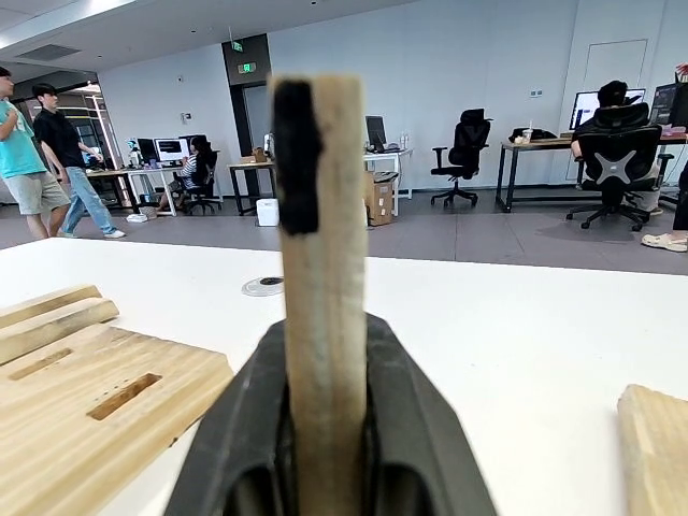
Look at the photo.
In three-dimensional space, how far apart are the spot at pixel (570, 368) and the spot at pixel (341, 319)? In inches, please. 10 inches
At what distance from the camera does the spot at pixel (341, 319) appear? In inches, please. 2 inches
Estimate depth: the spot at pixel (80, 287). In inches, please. 14 inches
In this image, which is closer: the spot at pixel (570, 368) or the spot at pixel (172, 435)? the spot at pixel (172, 435)
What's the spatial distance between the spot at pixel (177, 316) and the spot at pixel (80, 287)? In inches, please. 4 inches
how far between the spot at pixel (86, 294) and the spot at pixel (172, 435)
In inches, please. 10 inches
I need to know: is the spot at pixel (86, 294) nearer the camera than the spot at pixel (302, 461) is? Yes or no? no
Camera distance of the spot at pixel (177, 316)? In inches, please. 14 inches
